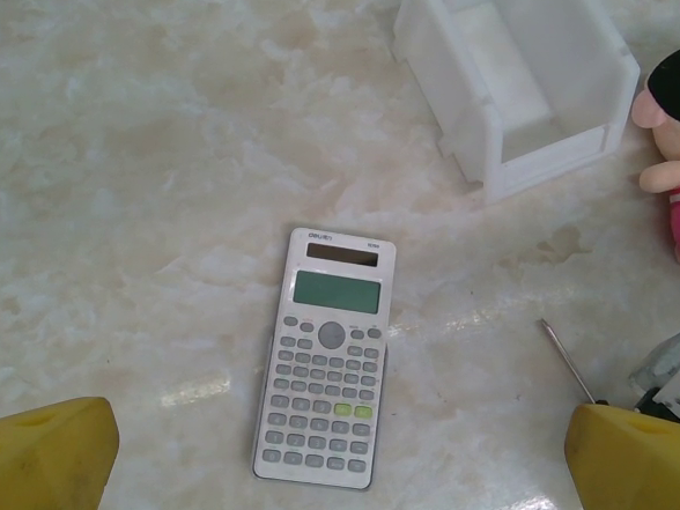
The estimated depth of pixel (135,297) from the camera is 31.7cm.
Pixel (311,216) appears at a camera distance of 34.3cm.
From where the picture was taken, pixel (94,311) is about 31.2cm away.
